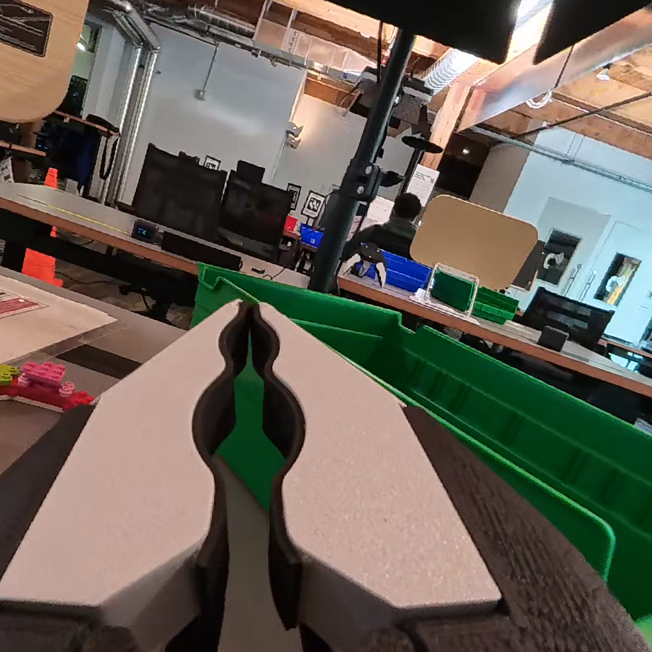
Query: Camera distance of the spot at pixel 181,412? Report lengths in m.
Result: 0.091
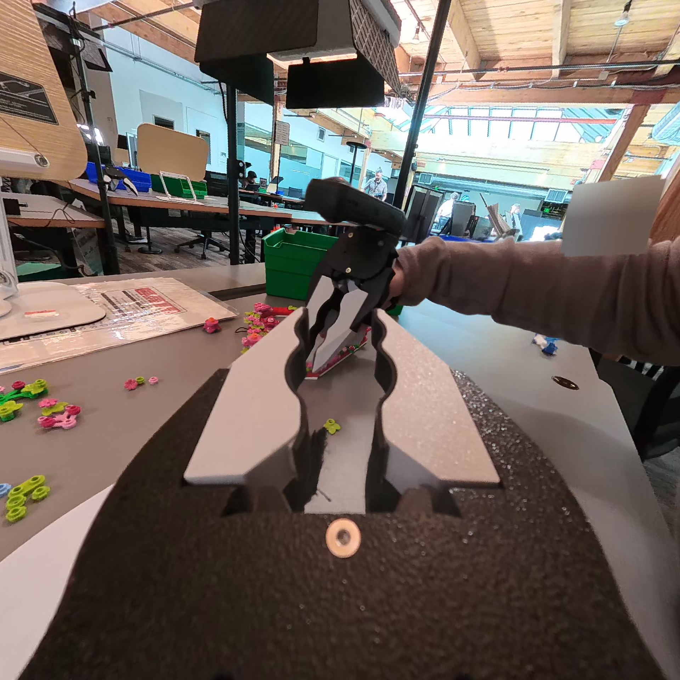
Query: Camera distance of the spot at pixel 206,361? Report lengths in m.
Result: 0.321
